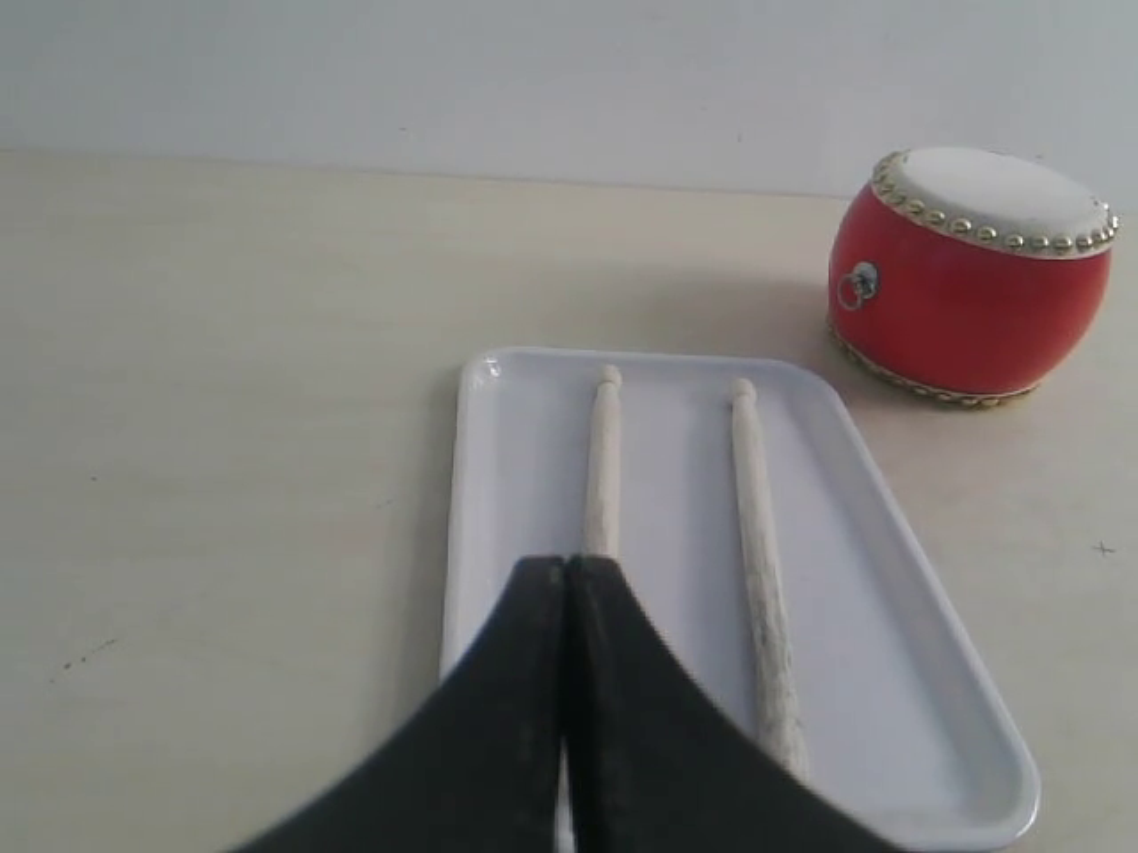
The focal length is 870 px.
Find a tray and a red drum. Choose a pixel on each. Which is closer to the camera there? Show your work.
Tray: pixel (925, 640), depth ≈ 34.1 cm
Red drum: pixel (969, 271), depth ≈ 42.7 cm
Depths: 34.1 < 42.7
Closer to the camera: tray
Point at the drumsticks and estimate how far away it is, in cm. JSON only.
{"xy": [605, 459], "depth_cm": 41.1}
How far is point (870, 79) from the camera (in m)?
0.649
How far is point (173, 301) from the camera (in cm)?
48.4
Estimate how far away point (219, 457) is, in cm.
38.7
